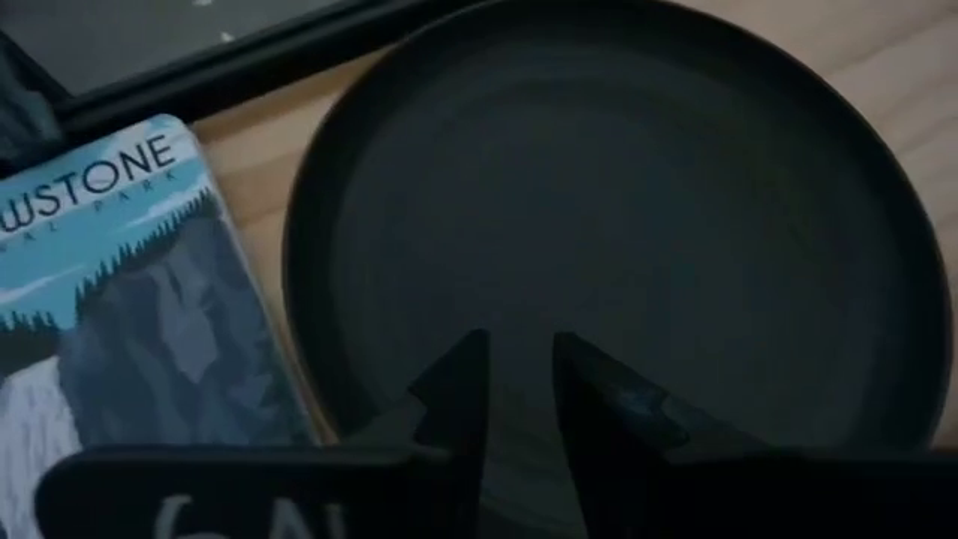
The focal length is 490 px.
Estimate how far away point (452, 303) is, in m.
0.201
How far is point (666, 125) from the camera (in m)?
0.233
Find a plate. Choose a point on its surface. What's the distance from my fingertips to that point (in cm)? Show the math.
Where the fingertips would meet: at (527, 359), depth ≈ 11.0 cm
Plate: at (629, 196), depth ≈ 22.1 cm
Forward = object depth − fingertip depth = 22.1 − 11.0 = 11.1 cm
Right of the fingertips ≈ 5.7 cm
Down from the fingertips ≈ -5.4 cm
Distance = √(forward² + right² + down²) = √(11.1² + 5.7² + (-5.4)²) = 13.6 cm
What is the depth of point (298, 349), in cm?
16.8
